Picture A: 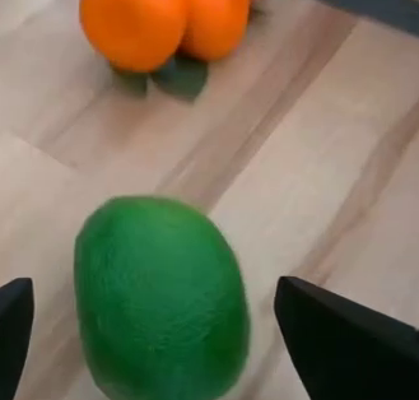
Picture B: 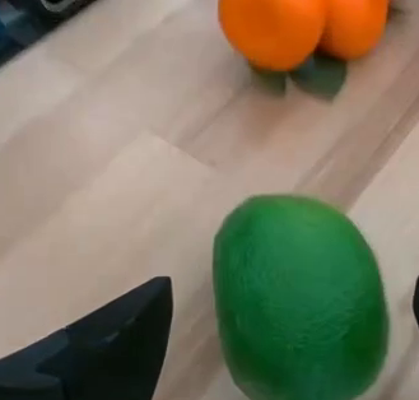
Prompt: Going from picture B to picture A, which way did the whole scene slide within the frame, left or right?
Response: left

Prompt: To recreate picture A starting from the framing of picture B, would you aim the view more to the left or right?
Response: right

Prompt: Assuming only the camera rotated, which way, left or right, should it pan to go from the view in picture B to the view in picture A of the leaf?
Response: right

